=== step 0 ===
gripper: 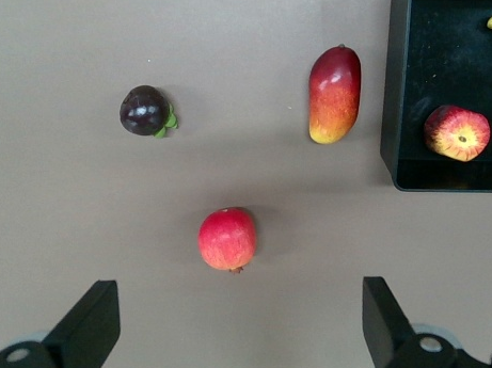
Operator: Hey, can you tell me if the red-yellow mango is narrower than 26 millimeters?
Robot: No
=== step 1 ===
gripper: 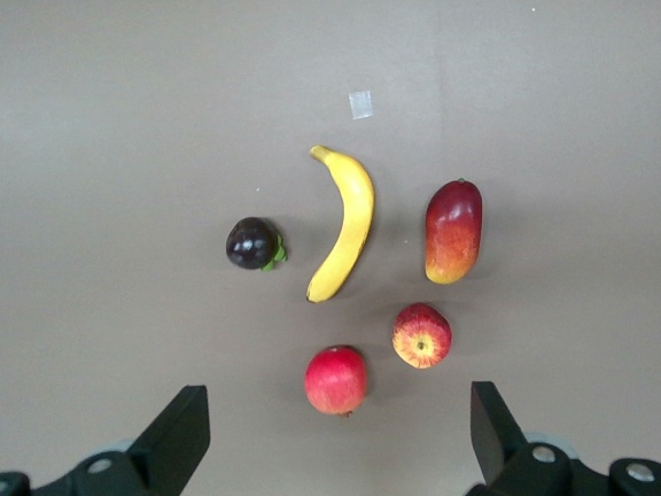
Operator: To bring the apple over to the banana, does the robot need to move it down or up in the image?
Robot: Up
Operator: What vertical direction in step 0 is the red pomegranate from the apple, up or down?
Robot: Down
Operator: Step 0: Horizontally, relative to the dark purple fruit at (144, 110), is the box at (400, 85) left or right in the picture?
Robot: Right
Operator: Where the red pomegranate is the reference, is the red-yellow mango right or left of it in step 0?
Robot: Right
